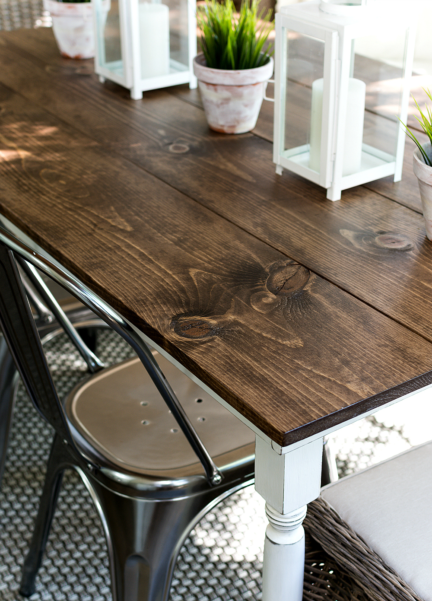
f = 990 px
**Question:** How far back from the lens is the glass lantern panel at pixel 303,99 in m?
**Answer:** 1.7 meters.

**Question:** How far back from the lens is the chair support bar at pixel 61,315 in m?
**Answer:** 1.8 meters.

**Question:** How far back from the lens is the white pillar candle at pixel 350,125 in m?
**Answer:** 1.7 meters.

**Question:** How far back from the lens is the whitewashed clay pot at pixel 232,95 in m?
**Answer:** 2.0 meters.

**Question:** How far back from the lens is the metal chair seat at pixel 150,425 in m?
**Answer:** 1.7 meters.

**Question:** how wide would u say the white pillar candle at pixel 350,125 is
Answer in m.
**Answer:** 0.1 meters.

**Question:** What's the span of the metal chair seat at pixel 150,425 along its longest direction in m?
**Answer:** 0.3 meters.

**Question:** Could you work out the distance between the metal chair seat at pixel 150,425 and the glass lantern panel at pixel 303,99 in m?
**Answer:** 0.6 meters.

